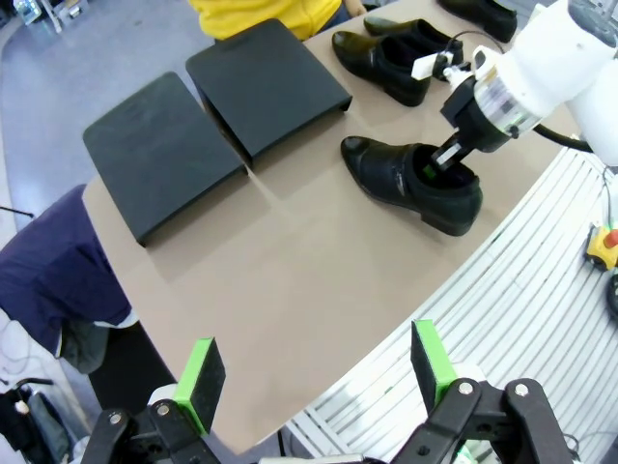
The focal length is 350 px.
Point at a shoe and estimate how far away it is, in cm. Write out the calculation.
Position in the image: (406, 178)
Edge pixels: (396, 205), (426, 144)
Apparent span = √((426 − 396)² + (205 − 144)²) = 68 px
Actual span ≈ 10.4 cm
Depth = focal length × actual span / apparent span = 350 × 10.4 / 68 = 53.5 cm
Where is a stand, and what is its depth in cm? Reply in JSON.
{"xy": [223, 120], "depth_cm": 56.7}
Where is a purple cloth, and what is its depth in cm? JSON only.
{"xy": [53, 266], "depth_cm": 80.9}
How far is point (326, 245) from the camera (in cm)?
56.2
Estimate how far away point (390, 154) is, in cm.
53.0
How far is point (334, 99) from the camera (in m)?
0.591
